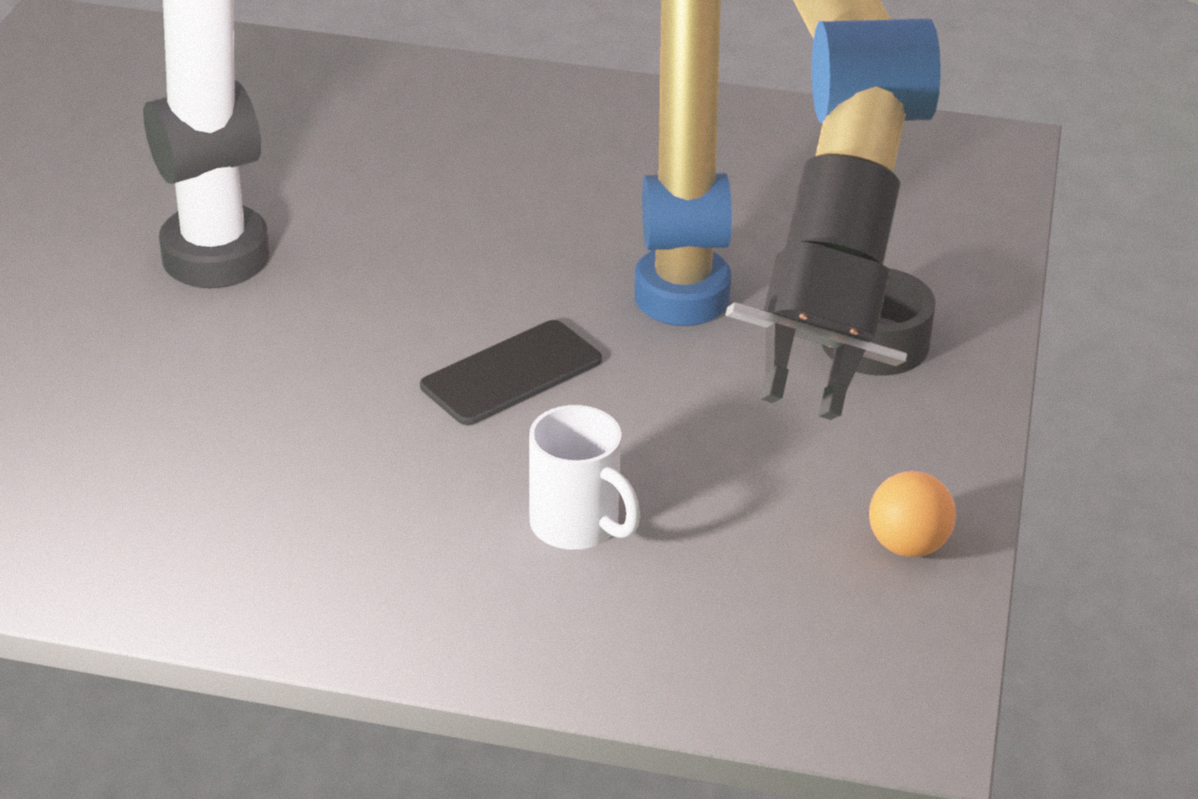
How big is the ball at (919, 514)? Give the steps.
Physical size ≈ 6.5 cm
Edges: (869, 514), (955, 514)
Apparent size = 955 - 869 = 86 px
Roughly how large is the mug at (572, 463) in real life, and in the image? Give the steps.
Physical size ≈ 11.1 cm
Edges: (558, 407), (592, 545)
Apparent size = √((592 - 558)² + (545 - 407)²) = 142 px
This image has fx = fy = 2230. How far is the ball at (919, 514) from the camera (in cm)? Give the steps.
Distance from the camera = focal length × physical size / apparent size = 2230 × 6.5 / 86 = 168.5 cm
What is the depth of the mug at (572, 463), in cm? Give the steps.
Distance from the camera = focal length × physical size / apparent size = 2230 × 11.1 / 142 = 174.3 cm
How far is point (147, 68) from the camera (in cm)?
231.3
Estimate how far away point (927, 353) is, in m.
1.946
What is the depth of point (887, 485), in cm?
172.3
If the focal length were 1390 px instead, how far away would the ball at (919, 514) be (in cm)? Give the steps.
Distance from the camera = focal length × physical size / apparent size = 1390 × 6.5 / 86 = 105.1 cm
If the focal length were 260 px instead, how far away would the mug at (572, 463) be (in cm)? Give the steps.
Distance from the camera = focal length × physical size / apparent size = 260 × 11.1 / 142 = 20.3 cm
